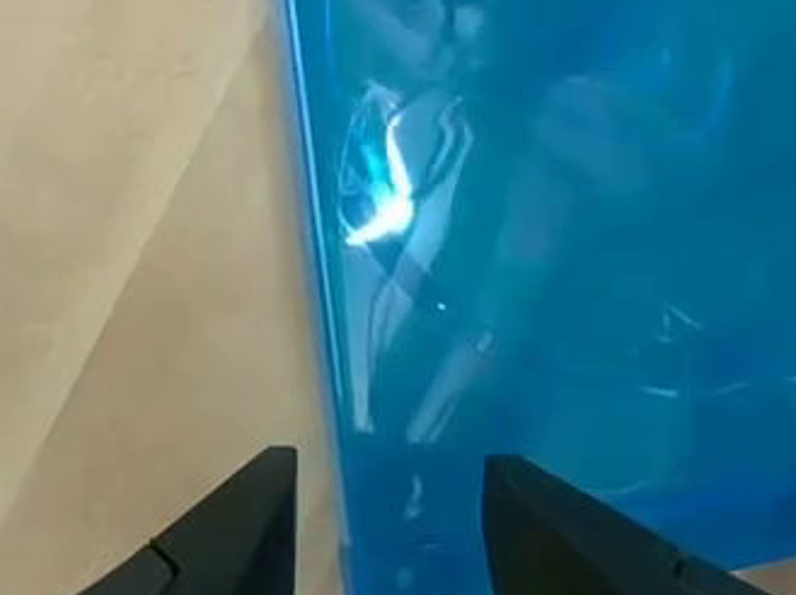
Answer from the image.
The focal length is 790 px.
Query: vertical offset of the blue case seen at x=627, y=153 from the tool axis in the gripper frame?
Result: 4.1 cm up
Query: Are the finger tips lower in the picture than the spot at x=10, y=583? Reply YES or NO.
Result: NO
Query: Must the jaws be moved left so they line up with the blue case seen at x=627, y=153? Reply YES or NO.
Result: NO
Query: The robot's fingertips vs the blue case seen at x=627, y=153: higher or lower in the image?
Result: lower
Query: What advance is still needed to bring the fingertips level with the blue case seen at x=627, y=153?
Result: around 5.4 cm
